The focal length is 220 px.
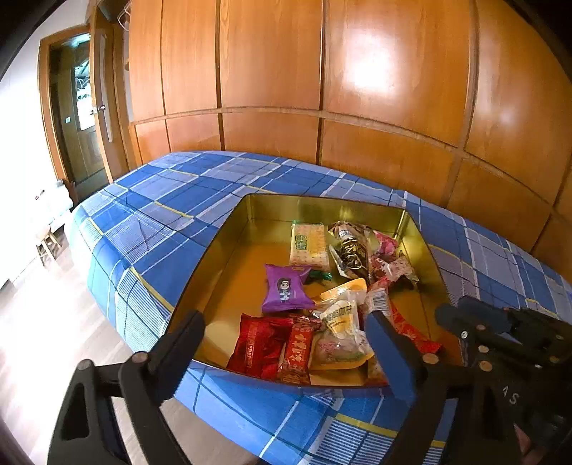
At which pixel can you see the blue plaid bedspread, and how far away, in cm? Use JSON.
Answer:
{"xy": [171, 200], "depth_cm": 45.2}

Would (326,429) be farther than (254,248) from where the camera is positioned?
No

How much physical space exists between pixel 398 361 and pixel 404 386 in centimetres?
1.1

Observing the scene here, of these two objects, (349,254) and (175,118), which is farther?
(175,118)

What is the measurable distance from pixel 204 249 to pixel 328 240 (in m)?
0.186

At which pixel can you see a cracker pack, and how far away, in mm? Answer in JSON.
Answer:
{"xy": [309, 245], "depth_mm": 295}

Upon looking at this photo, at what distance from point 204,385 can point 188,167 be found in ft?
2.053

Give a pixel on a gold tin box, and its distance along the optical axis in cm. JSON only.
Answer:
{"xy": [228, 229], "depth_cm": 30.3}

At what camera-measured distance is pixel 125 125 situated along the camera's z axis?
1653mm

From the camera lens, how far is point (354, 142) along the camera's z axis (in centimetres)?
52.1

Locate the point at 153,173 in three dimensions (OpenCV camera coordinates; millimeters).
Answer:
(-433, -250, 604)

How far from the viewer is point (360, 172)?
0.562 meters

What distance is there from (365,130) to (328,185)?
19.6 cm

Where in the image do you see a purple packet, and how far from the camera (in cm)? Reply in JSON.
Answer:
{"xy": [286, 292], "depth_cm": 22.7}

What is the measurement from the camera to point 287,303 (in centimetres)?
22.5

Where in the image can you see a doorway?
(78, 118)

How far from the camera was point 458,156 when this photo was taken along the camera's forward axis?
1.264 ft

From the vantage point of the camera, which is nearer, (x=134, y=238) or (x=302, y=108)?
(x=134, y=238)

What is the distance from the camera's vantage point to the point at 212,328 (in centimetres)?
22.4

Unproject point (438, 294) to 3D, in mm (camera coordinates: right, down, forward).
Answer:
(180, 52, 207)

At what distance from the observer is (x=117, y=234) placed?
35.6cm

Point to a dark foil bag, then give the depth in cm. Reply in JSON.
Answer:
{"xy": [352, 252], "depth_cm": 27.5}

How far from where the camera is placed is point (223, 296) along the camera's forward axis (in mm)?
259
